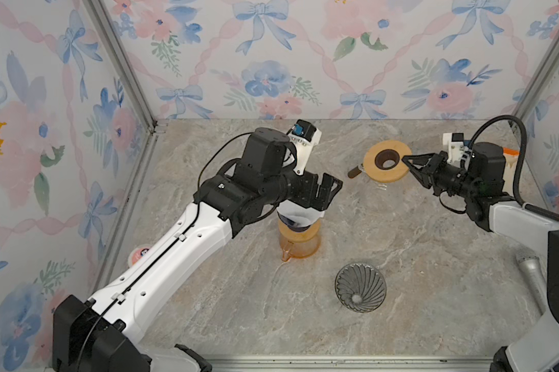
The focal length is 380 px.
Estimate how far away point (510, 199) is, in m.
0.714
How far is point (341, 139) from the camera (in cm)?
119.3
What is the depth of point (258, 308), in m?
0.860
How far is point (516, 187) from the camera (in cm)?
68.8
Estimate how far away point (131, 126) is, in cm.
116.6
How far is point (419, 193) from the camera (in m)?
1.064
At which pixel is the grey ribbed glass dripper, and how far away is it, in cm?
(360, 286), 85.8 cm
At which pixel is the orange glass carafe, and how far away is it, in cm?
(296, 241), 87.0 cm
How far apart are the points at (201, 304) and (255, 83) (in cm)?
63.7
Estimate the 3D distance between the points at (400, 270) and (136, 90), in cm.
90.0
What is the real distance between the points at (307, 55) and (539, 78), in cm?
67.5
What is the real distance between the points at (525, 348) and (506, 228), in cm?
19.2
